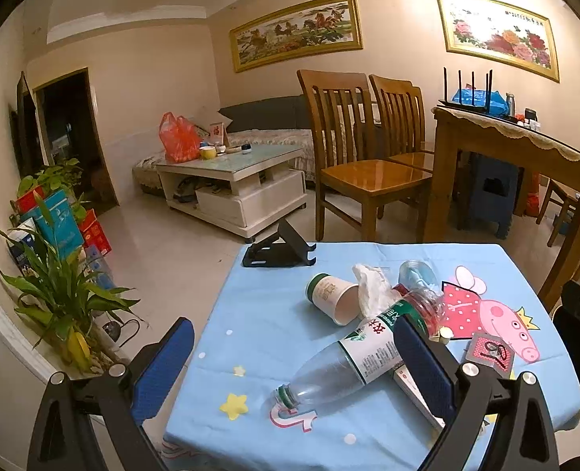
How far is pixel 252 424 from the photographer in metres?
0.229

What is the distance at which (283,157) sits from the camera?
4.968 feet

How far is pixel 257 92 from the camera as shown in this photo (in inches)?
118.10

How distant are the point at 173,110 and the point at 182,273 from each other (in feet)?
9.086

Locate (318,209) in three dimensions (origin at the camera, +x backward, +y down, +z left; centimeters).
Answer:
(-135.4, -14.5, -16.0)

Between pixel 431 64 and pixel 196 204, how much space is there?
99.25 inches

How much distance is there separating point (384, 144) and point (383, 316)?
4.348 feet

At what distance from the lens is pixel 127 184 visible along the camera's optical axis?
8.812 ft

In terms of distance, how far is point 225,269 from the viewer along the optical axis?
1312 mm

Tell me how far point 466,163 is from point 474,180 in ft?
0.501

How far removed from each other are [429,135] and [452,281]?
7.439 ft

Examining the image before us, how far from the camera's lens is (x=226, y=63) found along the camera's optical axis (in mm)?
2997

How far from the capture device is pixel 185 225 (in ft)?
6.092

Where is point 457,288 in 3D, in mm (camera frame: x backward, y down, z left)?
(-370, 94, -312)

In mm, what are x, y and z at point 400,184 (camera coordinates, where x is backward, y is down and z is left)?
(-926, -216, -456)

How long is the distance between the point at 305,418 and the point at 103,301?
57.4 cm

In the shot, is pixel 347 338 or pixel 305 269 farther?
pixel 305 269

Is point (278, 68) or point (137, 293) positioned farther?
point (278, 68)

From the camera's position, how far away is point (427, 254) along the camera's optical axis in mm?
464

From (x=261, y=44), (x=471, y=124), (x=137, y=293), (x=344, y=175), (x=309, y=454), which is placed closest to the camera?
(x=309, y=454)

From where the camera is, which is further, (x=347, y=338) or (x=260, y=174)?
(x=260, y=174)

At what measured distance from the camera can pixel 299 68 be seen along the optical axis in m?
2.482

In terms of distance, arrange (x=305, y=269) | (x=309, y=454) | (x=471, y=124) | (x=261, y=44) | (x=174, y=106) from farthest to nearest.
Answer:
1. (x=174, y=106)
2. (x=261, y=44)
3. (x=471, y=124)
4. (x=305, y=269)
5. (x=309, y=454)
